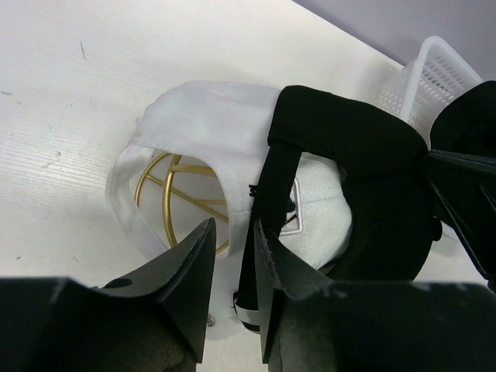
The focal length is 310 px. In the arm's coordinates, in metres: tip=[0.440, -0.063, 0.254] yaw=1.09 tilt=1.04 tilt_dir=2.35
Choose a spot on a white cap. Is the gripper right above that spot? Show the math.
White cap: at (214, 123)
Spot straight below the gripper: (229, 223)
Offset right in the picture ~ -0.004 m
Offset up in the picture ~ 0.055 m
Picture right, in the arm's axes = (cos(yaw), sin(yaw)) = (cos(1.09), sin(1.09)) = (0.462, 0.887)
Picture up, in the arm's axes = (-sin(yaw), cos(yaw)) = (-0.887, 0.462)
Move = offset right * picture right + offset up * picture up = -0.004 * (0.462, 0.887) + 0.055 * (-0.887, 0.462) = (-0.051, 0.022) m
Goal = tip + move = (0.440, -0.063) + (-0.051, 0.022) = (0.389, -0.041) m
Distance to move = sqrt((-0.051)**2 + 0.022**2) = 0.056 m
Lined up (within 0.02 m)? 0.056 >= 0.02, so no
